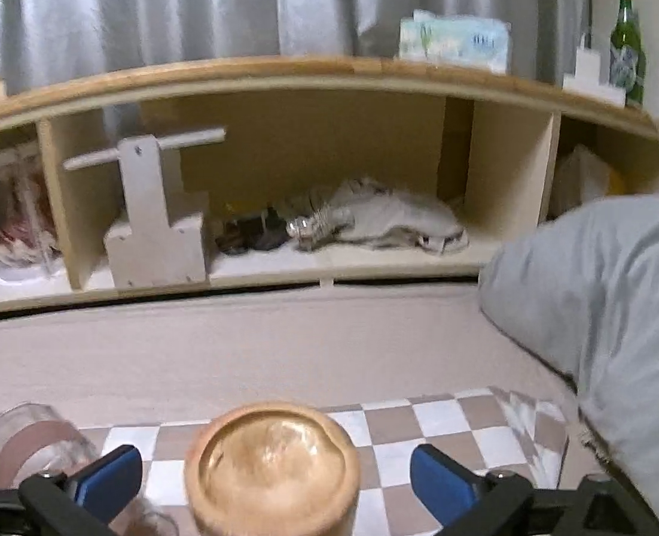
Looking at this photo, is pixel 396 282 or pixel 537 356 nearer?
pixel 537 356

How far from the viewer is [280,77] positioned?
1.621 feet

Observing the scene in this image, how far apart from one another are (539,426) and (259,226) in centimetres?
47.1

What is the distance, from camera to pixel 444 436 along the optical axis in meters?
0.307

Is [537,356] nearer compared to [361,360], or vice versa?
[361,360]

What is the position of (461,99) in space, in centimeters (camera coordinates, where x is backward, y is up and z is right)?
(-79.3, 32.8, 25.7)

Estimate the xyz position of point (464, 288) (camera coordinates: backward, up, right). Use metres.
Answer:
(-0.648, -0.027, 0.204)

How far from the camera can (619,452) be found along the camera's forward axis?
1.084 ft

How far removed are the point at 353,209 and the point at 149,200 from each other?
303 millimetres

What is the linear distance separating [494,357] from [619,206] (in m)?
0.255

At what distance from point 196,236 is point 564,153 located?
73.1 centimetres

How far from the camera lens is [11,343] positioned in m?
0.460

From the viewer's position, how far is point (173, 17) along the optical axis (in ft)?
2.260

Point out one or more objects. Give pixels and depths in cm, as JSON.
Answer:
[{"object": "grey duvet", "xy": [641, 330], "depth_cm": 36.4}, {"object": "wooden cup", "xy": [272, 477], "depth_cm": 15.1}]

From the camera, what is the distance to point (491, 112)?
2.430ft

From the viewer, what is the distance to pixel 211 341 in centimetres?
48.9

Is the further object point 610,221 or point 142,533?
point 610,221

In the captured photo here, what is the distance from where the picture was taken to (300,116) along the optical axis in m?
0.754
